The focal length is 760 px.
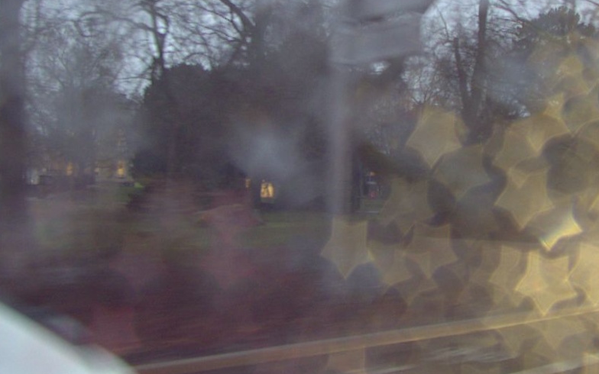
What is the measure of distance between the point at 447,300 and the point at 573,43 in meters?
18.8

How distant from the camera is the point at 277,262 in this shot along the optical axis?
9.56 meters

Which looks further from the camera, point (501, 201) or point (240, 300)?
point (501, 201)

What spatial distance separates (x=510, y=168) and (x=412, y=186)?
1817 mm

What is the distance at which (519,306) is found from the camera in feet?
35.7

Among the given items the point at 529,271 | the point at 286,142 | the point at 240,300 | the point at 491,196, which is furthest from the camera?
the point at 286,142

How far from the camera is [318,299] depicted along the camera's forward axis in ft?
29.1

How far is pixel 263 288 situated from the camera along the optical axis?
9.07 metres

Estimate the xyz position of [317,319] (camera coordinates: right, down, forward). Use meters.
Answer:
(0.22, 1.50, 8.87)

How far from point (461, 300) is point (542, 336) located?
238 cm

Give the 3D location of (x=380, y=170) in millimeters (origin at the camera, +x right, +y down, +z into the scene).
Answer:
(1970, -374, 18150)

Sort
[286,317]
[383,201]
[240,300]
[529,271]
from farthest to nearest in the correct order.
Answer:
[383,201] → [529,271] → [240,300] → [286,317]

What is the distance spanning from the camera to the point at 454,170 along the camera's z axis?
14279 mm

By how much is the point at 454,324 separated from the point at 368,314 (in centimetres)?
113

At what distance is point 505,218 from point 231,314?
759cm

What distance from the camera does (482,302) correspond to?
11.0 m

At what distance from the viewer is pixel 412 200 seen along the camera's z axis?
14098mm

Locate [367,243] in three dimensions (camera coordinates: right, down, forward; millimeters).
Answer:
(1284, 1034, 14193)

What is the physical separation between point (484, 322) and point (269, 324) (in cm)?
304

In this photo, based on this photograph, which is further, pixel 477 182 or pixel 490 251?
pixel 477 182

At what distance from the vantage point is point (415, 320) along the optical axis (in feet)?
30.6

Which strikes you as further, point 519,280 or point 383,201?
point 383,201

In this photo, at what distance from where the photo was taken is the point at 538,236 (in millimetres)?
14191
